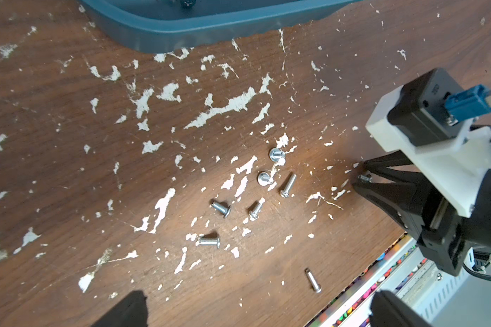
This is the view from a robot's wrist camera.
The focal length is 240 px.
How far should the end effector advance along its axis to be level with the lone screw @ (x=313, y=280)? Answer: About 10.5 cm.
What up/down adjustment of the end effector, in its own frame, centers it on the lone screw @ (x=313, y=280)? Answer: Down 11.5 cm.
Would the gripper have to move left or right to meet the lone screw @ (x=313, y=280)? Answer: Right.
